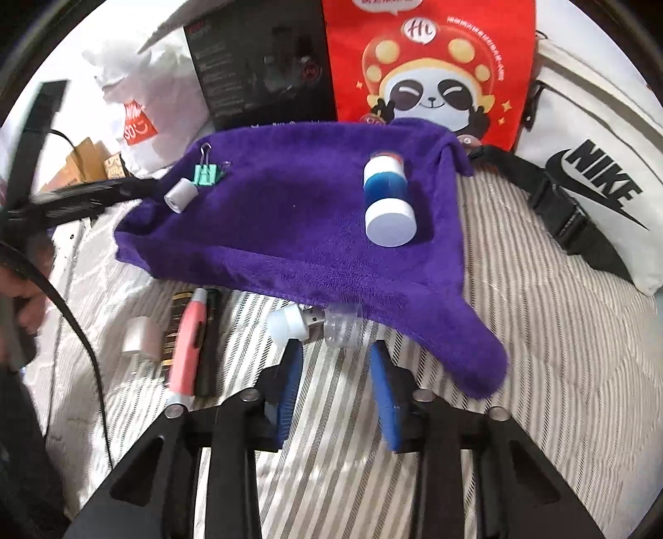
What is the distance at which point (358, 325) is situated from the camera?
0.473 ft

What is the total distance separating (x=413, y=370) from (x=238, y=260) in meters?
0.127

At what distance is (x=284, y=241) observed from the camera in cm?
20.1

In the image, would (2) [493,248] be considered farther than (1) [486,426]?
Yes

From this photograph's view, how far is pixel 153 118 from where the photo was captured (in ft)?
0.812

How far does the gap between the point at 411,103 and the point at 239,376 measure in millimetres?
309

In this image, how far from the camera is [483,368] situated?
11.5 centimetres

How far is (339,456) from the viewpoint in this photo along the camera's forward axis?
0.385ft

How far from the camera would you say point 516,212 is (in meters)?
0.204

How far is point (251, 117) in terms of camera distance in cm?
30.7

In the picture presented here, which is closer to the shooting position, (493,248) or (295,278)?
(295,278)

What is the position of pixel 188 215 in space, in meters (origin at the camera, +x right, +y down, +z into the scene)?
(-0.165, -0.074, 0.244)

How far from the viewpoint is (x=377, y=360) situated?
0.345 feet

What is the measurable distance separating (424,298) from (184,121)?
0.428 meters

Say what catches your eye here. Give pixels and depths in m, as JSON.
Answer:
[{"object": "blue-and-white tube", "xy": [388, 199], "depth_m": 0.164}, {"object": "white-capped USB stick", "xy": [296, 324], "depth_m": 0.144}]

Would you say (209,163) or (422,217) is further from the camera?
(209,163)

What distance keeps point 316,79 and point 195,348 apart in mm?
319

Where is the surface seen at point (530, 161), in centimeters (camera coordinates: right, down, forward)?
(23.0, -14.3, 21.2)
